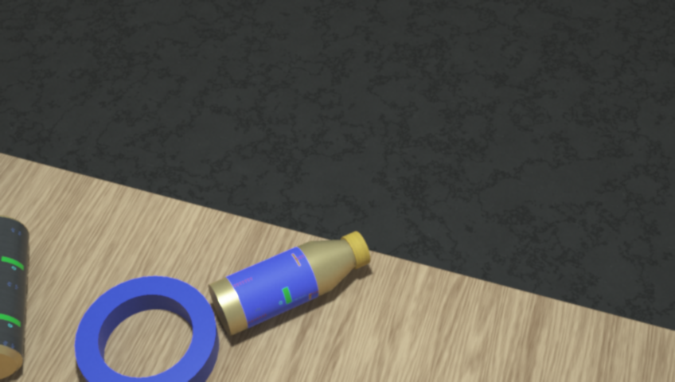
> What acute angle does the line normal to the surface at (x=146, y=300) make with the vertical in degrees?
roughly 90°
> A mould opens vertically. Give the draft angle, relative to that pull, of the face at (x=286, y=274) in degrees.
roughly 71°
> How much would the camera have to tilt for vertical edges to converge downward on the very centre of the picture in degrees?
roughly 39°
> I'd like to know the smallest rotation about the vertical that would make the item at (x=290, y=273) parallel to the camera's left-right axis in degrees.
roughly 28°
